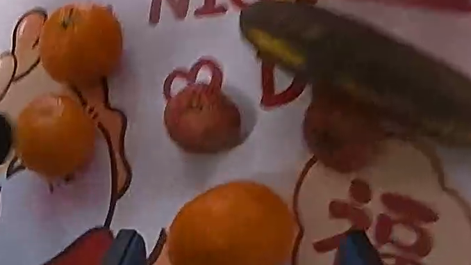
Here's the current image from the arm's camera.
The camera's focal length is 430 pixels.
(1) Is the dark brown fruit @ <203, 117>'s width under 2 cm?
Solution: No.
